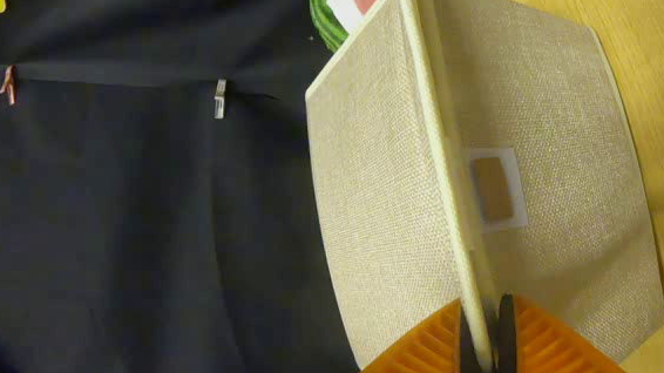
1. Give the depth of the lid at (550,165) relative to the camera. (in millimetres) No need to be exact.
169
2. ok so the spot at pixel (252,22) and the spot at pixel (210,89), which one is further away from the camera in this shot
spot at pixel (210,89)
3. Depth reading at the spot at pixel (293,253)? (in millimetres) No need to be exact.
1048
4. The spot at pixel (185,202) closer than 2400 mm to the lens? (Y/N)
Y
5. Does the gap between the lens and the spot at pixel (414,361) exceed 80 mm? (Y/N)
Y
